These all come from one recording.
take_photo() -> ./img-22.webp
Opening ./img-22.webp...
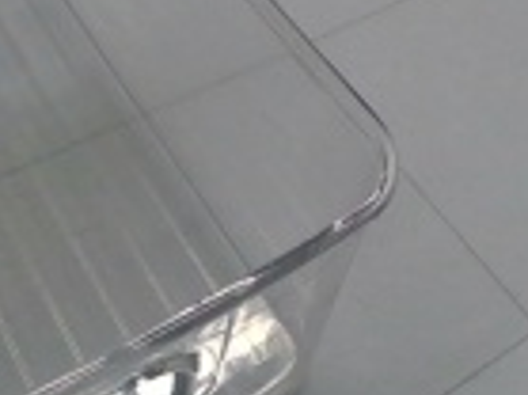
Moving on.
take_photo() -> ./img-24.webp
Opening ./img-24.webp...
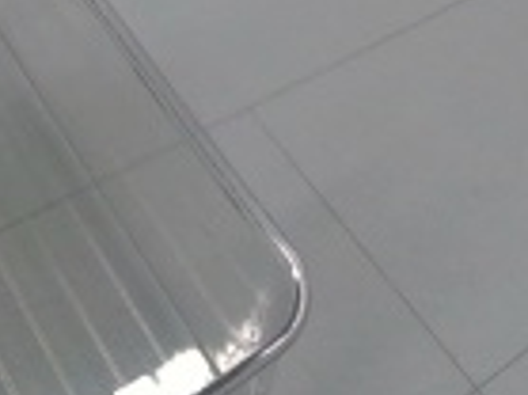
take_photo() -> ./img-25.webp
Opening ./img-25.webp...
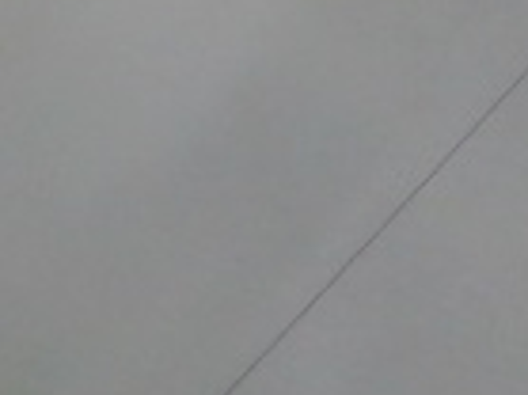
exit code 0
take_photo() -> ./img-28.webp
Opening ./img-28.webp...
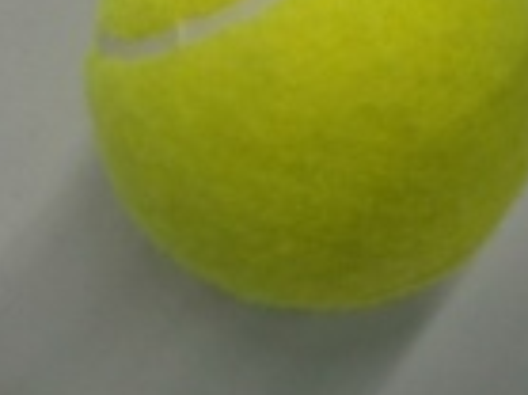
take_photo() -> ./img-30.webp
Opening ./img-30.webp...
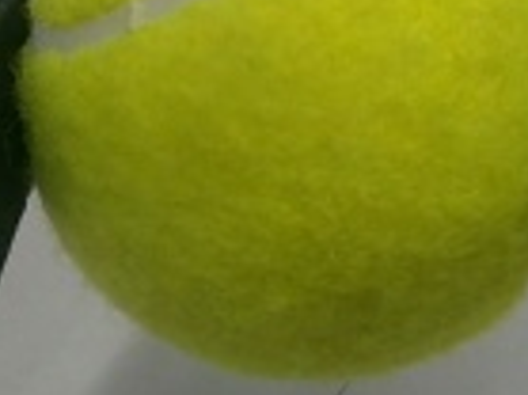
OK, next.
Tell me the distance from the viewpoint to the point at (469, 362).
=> 18.9 centimeters
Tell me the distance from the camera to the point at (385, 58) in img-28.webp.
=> 8.9 centimeters
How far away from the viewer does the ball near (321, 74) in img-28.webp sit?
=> 8.9 centimeters
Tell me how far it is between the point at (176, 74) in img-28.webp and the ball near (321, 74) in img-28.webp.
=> 1.7 centimeters
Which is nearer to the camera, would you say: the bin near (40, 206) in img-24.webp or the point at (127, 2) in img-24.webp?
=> the bin near (40, 206) in img-24.webp
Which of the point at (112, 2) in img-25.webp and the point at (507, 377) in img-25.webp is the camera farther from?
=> the point at (112, 2) in img-25.webp
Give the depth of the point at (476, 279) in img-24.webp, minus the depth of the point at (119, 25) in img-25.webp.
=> -3.7 centimeters
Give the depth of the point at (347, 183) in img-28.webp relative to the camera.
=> 9.3 centimeters
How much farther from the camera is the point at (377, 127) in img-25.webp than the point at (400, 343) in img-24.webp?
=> 4.0 centimeters
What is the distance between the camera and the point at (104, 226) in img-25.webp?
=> 21.8 centimeters
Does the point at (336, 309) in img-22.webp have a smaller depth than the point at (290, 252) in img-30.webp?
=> no
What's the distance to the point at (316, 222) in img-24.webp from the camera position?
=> 21.0 centimeters
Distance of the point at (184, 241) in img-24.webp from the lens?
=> 20.4 centimeters
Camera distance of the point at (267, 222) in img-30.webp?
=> 6.6 centimeters
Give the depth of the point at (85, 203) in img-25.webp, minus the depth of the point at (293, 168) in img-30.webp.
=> 15.6 centimeters
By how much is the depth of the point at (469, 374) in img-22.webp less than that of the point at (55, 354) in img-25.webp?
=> 3.0 centimeters
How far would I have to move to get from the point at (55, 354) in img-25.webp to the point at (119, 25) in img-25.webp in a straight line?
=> 9.9 centimeters
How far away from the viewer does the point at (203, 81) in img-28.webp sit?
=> 9.2 centimeters
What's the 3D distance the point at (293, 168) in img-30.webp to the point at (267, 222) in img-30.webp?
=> 0.5 centimeters
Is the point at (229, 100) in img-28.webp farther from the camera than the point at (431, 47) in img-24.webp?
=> no
